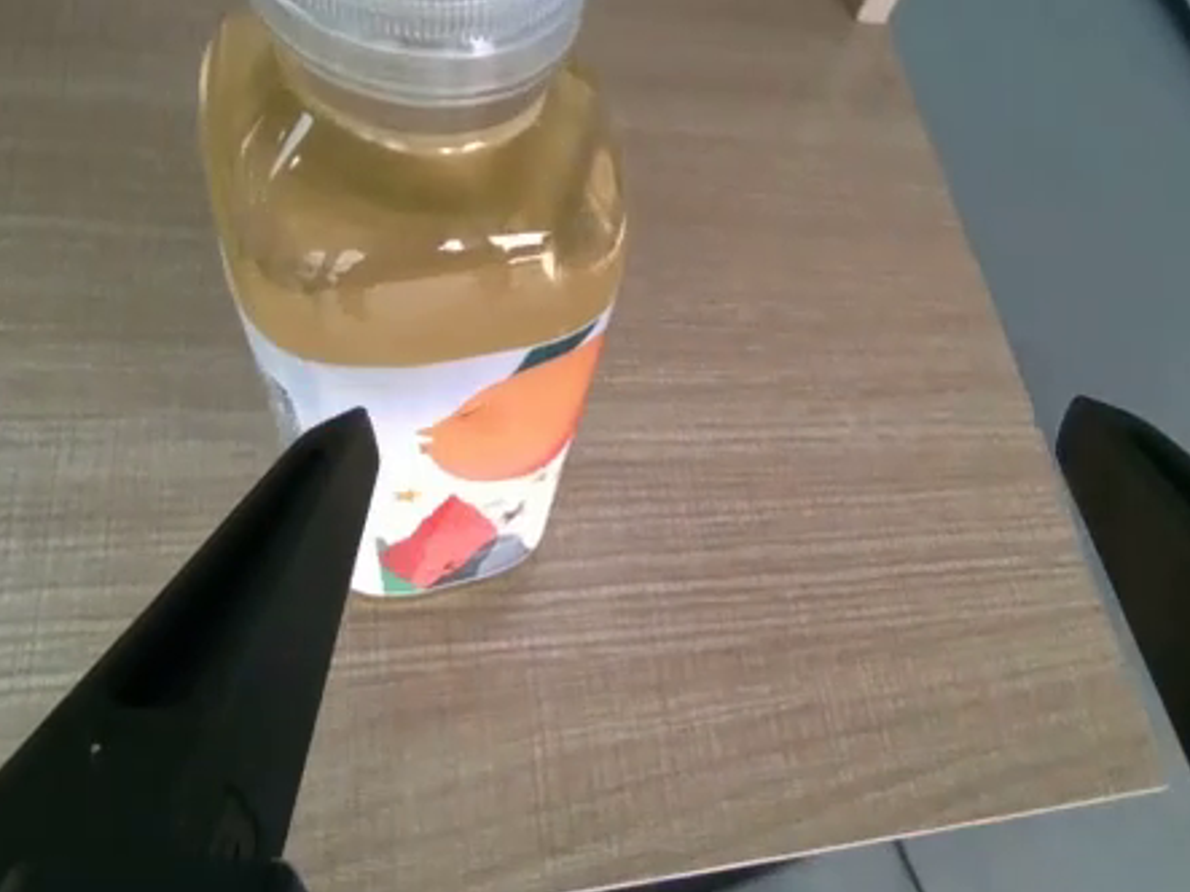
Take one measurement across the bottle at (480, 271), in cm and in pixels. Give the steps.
Real span: about 5.7 cm
Edge pixels: (239, 312), (623, 248)
Apparent span = sqrt((623 - 239)^2 + (312 - 248)^2) = 389 px
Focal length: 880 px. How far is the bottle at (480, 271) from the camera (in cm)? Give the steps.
Distance = focal length * real span / apparent span = 880 * 5.7 / 389 = 12.9 cm
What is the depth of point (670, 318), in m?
0.297
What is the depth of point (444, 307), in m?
0.121
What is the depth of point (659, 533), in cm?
26.2
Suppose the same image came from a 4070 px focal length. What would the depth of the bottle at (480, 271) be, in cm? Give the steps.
Distance = focal length * real span / apparent span = 4070 * 5.7 / 389 = 59.6 cm
